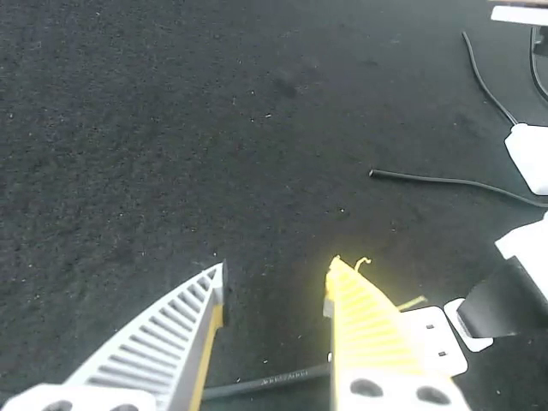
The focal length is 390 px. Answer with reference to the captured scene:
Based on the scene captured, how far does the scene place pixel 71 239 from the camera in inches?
7.53

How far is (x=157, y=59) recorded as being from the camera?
0.28 m

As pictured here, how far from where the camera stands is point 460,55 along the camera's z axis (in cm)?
34.1

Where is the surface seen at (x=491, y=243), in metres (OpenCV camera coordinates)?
(0.135, 0.025, 0.231)

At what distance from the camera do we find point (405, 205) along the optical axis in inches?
9.35

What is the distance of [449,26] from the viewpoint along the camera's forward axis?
14.45 inches

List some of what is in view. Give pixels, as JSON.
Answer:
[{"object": "black cord", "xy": [265, 379]}]

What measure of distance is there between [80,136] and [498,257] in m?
0.25

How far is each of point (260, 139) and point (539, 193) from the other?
0.19 m

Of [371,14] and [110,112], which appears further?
[371,14]

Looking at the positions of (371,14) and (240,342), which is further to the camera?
(371,14)

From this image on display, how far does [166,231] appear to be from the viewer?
0.20 metres

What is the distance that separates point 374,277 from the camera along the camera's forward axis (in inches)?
8.13

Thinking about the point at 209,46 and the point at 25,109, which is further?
the point at 209,46

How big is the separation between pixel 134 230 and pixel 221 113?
0.327 ft

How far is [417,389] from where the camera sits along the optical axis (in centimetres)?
7.2

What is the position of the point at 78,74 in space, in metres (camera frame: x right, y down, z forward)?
(-0.121, -0.082, 0.254)

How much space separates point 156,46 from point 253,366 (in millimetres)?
227
